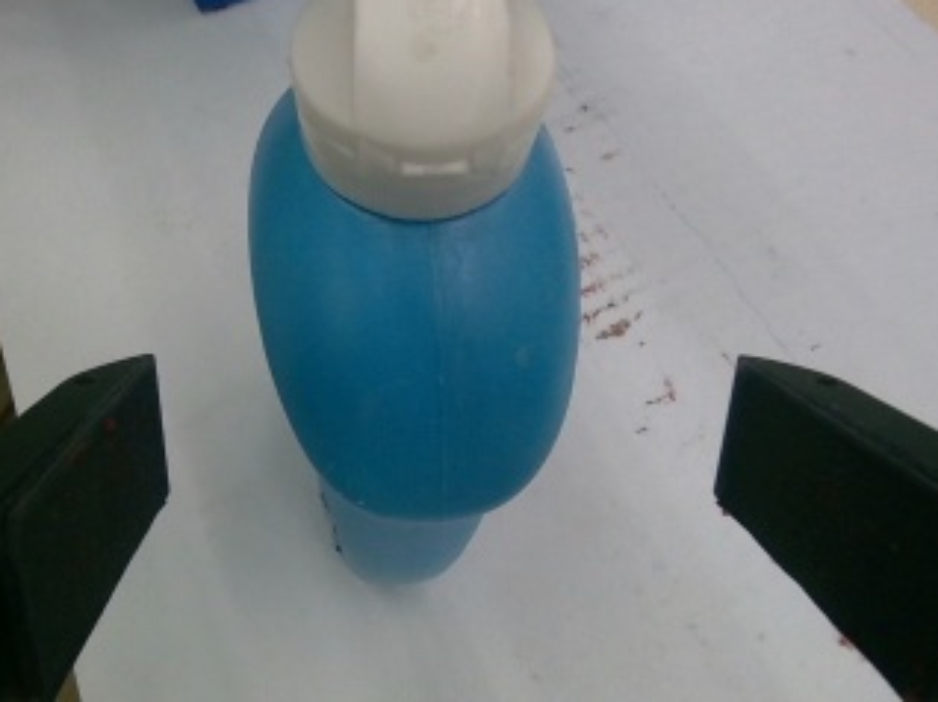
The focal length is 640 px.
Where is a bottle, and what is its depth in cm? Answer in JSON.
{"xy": [420, 334], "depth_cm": 8.7}
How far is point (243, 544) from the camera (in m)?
0.234
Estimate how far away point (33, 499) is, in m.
0.064
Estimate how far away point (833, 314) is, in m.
0.276
